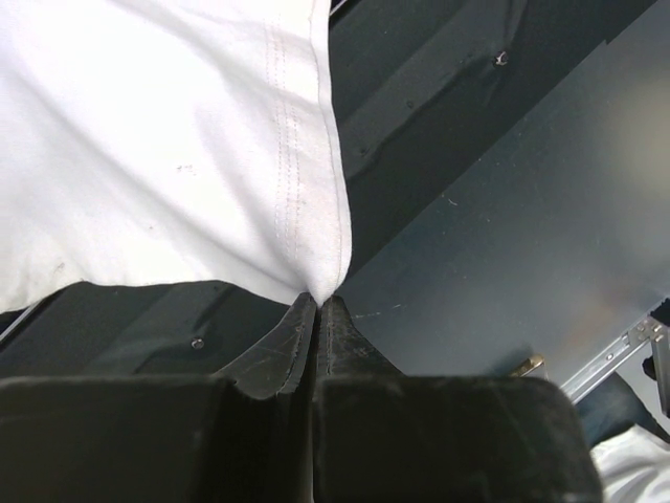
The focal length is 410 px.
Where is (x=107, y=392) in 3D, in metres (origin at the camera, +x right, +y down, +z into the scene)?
(-0.019, 0.011, 0.033)

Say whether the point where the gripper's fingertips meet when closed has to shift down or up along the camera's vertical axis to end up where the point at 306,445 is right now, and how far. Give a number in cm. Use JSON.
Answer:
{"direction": "down", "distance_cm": 1.9}

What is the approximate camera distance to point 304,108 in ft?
0.500

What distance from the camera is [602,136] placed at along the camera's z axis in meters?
0.300

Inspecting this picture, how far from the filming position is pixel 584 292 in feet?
1.342

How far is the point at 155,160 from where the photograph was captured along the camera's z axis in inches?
6.51

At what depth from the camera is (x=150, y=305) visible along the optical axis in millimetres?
222

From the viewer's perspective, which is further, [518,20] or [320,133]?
[518,20]

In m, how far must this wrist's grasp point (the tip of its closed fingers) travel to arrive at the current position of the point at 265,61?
0.094

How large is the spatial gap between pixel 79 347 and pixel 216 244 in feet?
0.368

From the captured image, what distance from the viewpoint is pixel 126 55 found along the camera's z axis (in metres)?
0.154

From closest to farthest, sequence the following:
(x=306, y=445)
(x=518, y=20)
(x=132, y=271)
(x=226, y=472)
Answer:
(x=226, y=472), (x=306, y=445), (x=132, y=271), (x=518, y=20)

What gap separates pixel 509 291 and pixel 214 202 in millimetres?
280

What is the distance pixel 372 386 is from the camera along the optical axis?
1.33 inches

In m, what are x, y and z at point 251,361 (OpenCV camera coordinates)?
(-0.018, 0.022, 0.086)

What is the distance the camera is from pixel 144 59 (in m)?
0.155

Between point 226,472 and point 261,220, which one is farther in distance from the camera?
point 261,220

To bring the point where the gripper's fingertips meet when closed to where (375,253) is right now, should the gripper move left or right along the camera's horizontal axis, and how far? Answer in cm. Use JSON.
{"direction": "right", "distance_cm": 3.0}

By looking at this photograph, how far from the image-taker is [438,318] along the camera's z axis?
331 millimetres

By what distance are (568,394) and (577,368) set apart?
57 millimetres

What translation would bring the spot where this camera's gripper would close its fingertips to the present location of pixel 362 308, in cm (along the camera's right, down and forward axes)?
(2.3, 2.0, 14.0)

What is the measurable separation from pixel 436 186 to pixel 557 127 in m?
0.099

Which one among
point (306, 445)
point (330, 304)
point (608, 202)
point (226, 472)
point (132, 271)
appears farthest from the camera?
point (608, 202)

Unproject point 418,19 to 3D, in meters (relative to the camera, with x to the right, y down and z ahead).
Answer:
(0.040, -0.118, 0.201)

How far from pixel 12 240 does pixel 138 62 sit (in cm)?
9.5

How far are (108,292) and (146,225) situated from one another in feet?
0.156

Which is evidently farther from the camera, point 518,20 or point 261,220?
point 518,20
